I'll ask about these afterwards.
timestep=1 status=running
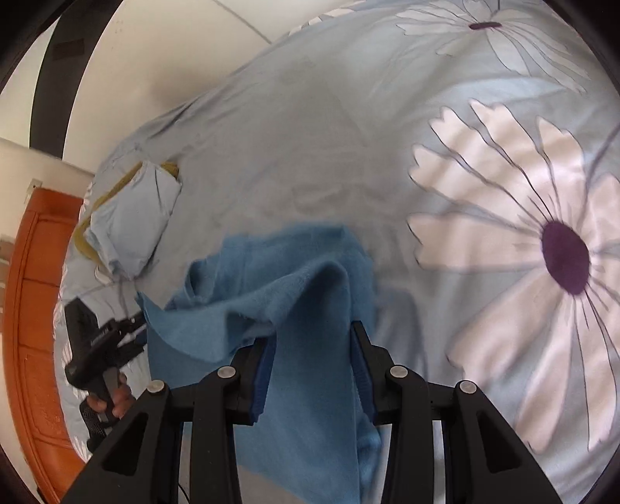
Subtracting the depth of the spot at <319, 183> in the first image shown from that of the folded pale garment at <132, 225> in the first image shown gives 23.7 cm.
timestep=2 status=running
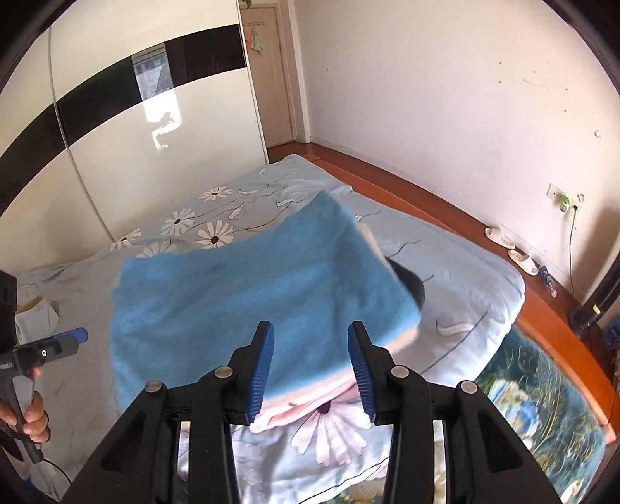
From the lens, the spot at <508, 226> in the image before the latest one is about 10.9 cm away.
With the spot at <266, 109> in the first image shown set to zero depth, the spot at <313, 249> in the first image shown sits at -12.3 cm.
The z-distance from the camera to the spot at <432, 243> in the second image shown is 53.3 cm.
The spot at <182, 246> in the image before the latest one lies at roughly 37.4 cm from the camera.
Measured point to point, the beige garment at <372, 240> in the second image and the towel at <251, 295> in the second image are 13.7 cm apart.
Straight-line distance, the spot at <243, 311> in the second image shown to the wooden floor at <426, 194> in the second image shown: 199.8 cm.
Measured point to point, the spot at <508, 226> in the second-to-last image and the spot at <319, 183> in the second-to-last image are 15.9 cm apart.
